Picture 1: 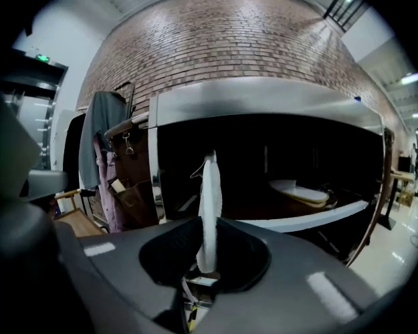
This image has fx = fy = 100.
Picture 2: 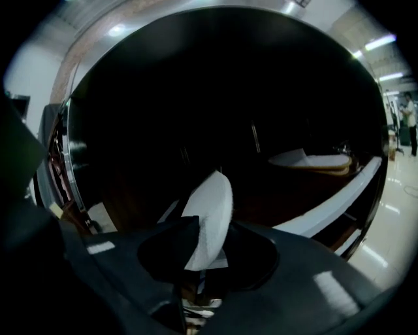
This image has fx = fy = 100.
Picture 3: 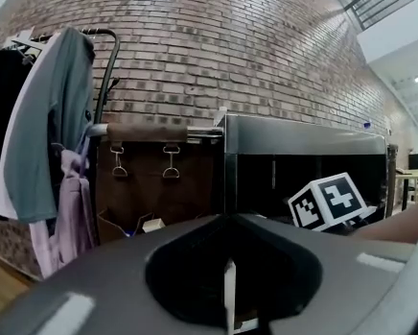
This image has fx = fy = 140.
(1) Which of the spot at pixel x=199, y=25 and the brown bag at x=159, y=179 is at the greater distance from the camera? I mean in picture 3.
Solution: the spot at pixel x=199, y=25
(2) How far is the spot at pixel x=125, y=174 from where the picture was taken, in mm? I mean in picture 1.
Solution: about 278 millimetres
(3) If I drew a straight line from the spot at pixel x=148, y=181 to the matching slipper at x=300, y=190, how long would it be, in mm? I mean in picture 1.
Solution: about 482 millimetres
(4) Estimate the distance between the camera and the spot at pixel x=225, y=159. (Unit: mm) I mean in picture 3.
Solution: about 267 millimetres
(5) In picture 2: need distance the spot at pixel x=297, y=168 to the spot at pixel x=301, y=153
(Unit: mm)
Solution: about 61 millimetres
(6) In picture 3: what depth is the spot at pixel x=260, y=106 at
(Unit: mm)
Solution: about 770 millimetres
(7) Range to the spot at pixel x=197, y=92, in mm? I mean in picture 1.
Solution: about 163 millimetres
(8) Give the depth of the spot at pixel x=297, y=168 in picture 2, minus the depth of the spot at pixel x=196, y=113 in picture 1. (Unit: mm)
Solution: 50 millimetres
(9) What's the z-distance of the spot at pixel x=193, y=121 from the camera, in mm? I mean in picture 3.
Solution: about 707 millimetres
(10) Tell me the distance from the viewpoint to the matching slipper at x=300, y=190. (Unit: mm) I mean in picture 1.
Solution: about 274 millimetres
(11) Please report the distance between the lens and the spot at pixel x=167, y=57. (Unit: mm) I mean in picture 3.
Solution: about 653 millimetres
